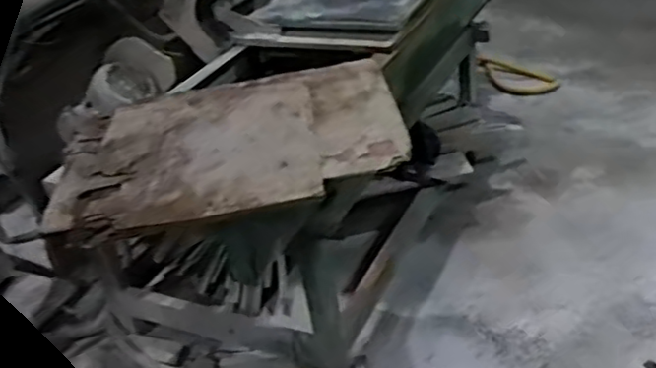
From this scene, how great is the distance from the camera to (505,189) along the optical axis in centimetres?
246.2

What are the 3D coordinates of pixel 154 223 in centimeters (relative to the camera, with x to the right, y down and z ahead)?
(-31.0, 7.1, 122.8)

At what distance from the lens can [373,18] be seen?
1.887 m

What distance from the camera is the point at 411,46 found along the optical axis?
1.835 meters

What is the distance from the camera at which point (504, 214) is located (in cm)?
225.5

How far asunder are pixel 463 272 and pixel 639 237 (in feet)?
1.803

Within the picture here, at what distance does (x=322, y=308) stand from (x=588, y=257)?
92.0 cm

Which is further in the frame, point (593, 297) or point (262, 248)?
point (593, 297)

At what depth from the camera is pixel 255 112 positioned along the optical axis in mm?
1551

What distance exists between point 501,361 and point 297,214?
76.8 centimetres

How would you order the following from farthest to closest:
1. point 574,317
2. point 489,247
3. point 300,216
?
point 489,247 > point 574,317 > point 300,216

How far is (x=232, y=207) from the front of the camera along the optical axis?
1227 mm

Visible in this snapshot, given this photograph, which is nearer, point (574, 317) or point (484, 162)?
point (574, 317)

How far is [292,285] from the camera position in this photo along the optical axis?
2.026m

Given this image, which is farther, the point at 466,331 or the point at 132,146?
the point at 466,331

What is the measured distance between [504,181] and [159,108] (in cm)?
136.8

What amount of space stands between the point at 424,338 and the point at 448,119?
77.8cm

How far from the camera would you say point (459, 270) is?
209.2 cm

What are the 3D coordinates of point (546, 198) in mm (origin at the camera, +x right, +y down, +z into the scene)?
(722, 47, 2280)

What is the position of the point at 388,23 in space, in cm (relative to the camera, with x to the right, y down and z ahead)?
(16.4, -43.7, 187.0)

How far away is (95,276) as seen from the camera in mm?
2299

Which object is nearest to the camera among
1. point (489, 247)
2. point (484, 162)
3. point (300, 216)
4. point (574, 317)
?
point (300, 216)

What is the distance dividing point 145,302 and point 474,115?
122.0cm
